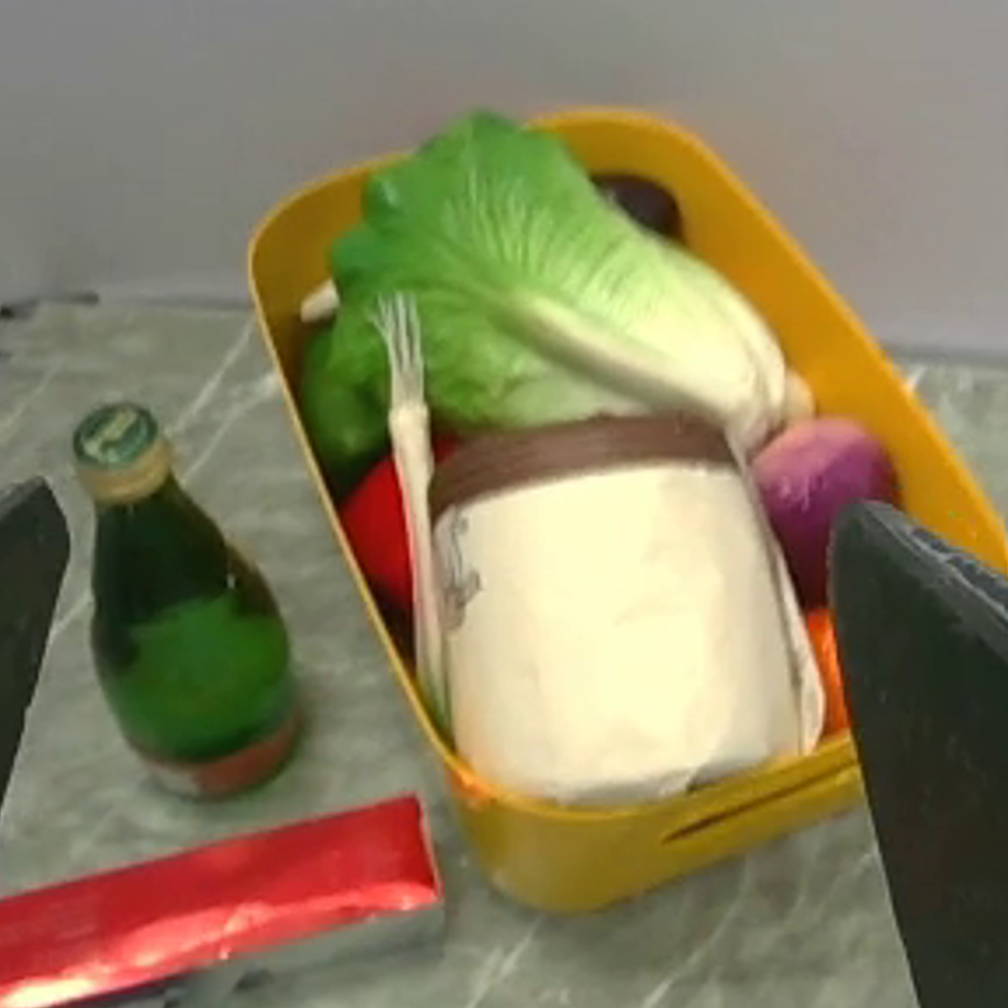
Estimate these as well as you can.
How wide is the bottle from the gripper's point of view? No need to be exact.
2 in

please estimate depth for the bottle
No need to be exact.
18 in

